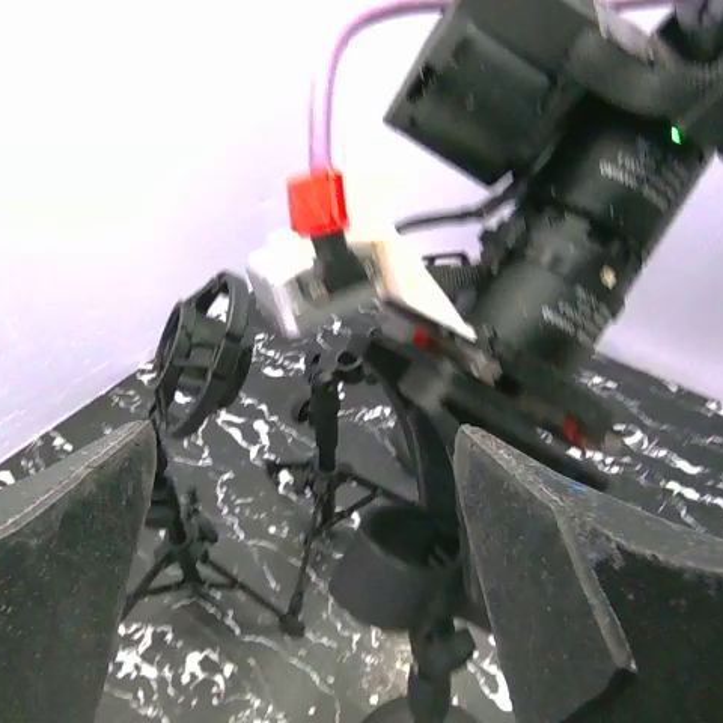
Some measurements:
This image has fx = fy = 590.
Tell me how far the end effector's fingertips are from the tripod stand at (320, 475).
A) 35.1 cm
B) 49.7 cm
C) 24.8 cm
A

